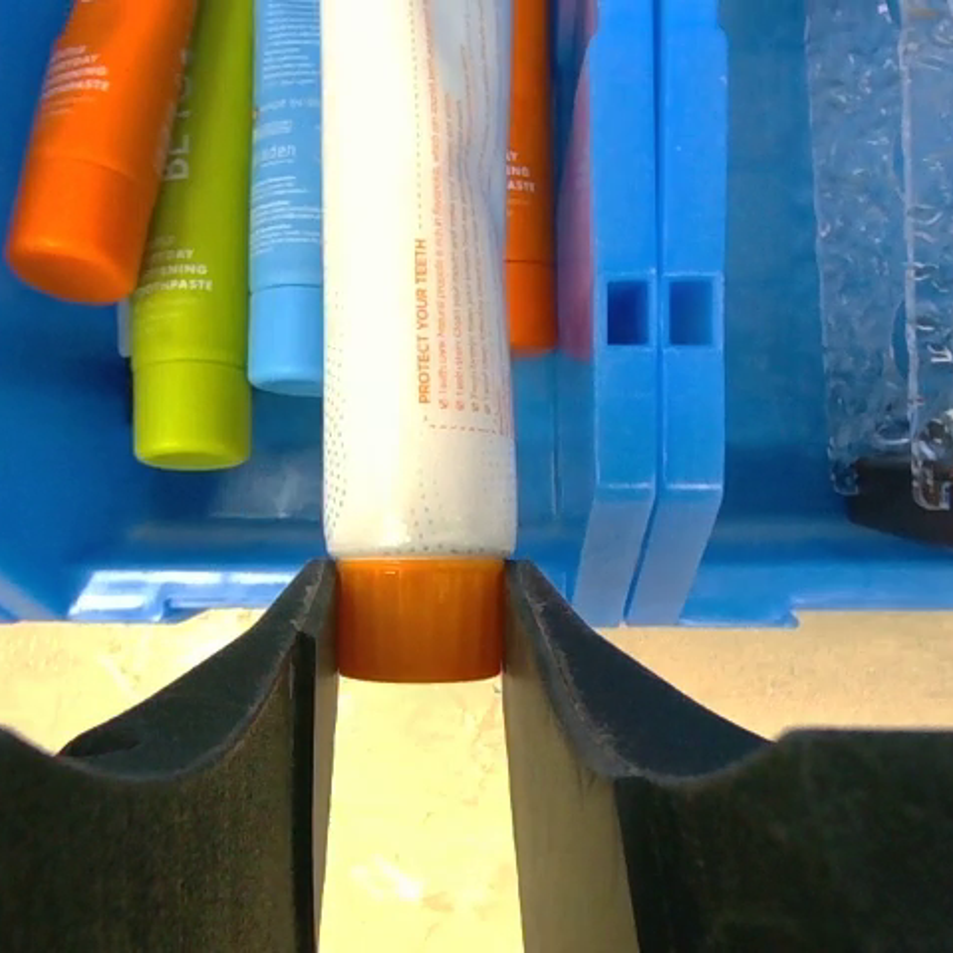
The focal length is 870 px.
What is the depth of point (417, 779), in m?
0.271
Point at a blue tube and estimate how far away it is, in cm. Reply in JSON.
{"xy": [282, 362], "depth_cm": 20.6}
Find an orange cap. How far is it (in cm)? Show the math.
Position in the image: (417, 620)
Edge pixels: (420, 560), (420, 681)
Apparent size = 681 - 560 = 121 px
Physical size: about 1.9 cm
Depth = focal length * physical size / apparent size = 870 * 1.9 / 121 = 13.7 cm
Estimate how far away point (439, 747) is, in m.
0.270
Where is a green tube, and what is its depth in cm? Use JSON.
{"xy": [189, 308], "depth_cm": 21.0}
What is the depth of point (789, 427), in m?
0.248
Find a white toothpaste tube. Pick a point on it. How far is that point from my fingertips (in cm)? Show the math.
Where the fingertips would meet: pixel (421, 578), depth: about 15.0 cm
White toothpaste tube: pixel (417, 511), depth: about 13.8 cm
Ahead = object depth - fingertip depth = 13.8 - 15.0 = -1.2 cm
Right of the fingertips: about 0.0 cm
Down from the fingertips: about -1.2 cm
Straight-line distance = sqrt(ahead^2 + right^2 + down^2) = sqrt((-1.2)^2 + 0.0^2 + (-1.2)^2) = 1.7 cm
